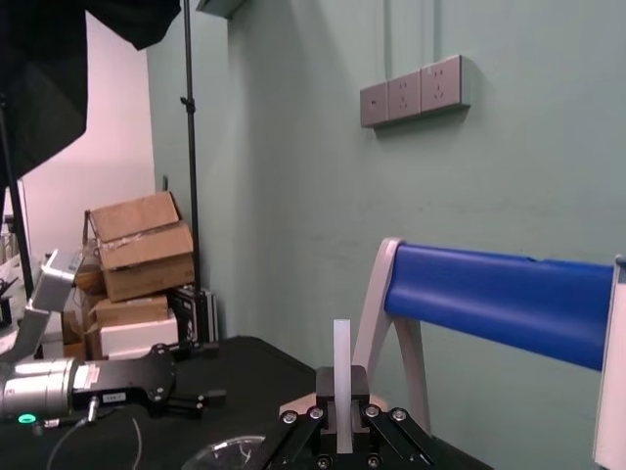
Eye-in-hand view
How far back from the lens is the spot at pixel (426, 102)? ~0.75 meters
Work out how far the spot at pixel (153, 56) is from the camera's viewpoint. ~2.26 meters
The spot at pixel (146, 20) is how far from the camera? ~1.10 meters
